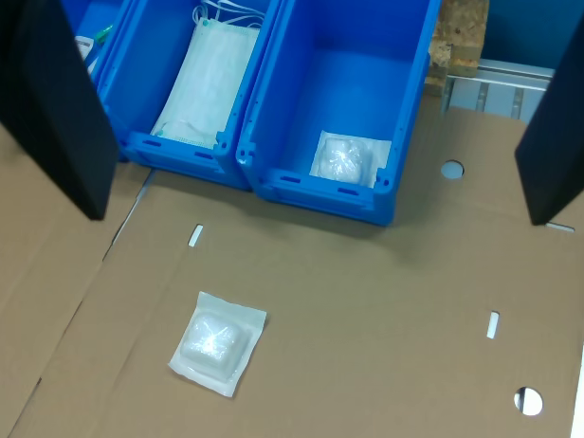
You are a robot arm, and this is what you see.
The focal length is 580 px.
the surface at x=399, y=245 observed depth = 0.61 metres
the surface at x=4, y=288 → the surface at x=376, y=212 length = 0.40 metres
the surface at x=14, y=426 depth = 0.56 metres
the surface at x=467, y=295 depth (from camera) = 0.57 metres
distance from camera to the surface at x=376, y=212 = 0.57 metres
depth of the surface at x=7, y=320 = 0.61 metres
distance camera to the surface at x=4, y=288 = 0.63 metres
the surface at x=491, y=269 camera range = 0.58 metres
